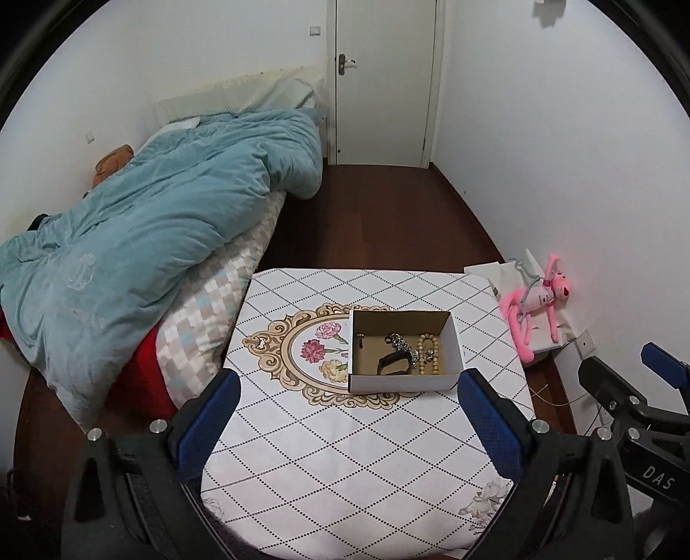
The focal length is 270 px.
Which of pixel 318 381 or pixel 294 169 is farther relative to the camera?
pixel 294 169

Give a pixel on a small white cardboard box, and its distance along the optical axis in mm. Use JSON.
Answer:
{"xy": [456, 336], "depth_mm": 409}

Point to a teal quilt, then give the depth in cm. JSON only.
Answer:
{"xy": [151, 224], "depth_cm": 42.5}

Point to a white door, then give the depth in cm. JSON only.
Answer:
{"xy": [384, 82], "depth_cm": 163.3}

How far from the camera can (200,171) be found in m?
0.63

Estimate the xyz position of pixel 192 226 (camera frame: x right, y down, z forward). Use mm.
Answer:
(-329, -142, 481)

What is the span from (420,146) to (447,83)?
0.68 meters

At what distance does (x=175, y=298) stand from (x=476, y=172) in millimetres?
1687

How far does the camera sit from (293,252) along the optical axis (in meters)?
1.36

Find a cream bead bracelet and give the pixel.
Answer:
[431, 350]

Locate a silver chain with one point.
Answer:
[401,345]

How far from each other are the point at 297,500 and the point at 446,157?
7.512ft

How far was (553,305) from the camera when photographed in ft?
2.57

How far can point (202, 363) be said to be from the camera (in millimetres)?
435

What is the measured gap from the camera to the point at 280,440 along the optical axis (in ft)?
1.17

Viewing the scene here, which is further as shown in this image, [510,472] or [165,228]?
[165,228]

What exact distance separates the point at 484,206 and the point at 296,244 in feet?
3.69

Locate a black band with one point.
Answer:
[390,364]

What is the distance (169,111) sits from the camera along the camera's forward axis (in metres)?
1.52

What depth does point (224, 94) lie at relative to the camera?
1.53 meters

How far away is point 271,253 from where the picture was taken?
4.428 ft

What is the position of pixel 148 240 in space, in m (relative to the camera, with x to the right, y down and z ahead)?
(-0.392, -0.105, 0.408)

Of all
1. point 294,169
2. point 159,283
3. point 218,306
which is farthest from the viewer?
point 294,169
